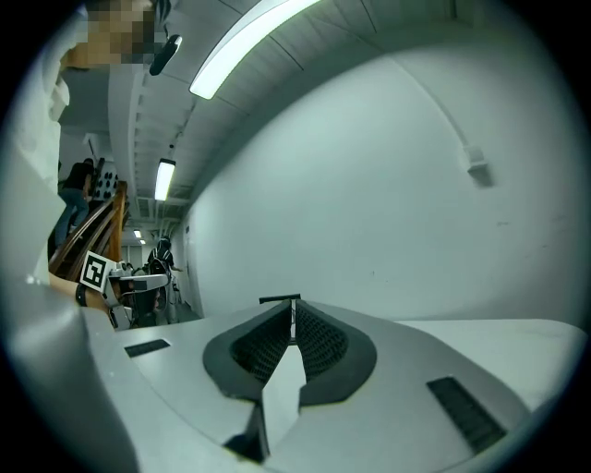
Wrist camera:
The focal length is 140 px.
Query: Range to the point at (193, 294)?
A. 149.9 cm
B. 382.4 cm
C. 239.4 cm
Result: C. 239.4 cm
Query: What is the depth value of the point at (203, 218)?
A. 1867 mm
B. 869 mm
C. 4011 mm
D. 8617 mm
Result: A. 1867 mm
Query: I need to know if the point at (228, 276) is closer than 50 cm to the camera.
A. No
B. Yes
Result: A. No
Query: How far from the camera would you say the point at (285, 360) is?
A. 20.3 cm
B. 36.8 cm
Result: B. 36.8 cm
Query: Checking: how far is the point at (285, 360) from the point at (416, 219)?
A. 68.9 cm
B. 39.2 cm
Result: A. 68.9 cm
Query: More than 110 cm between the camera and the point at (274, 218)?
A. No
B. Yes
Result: A. No
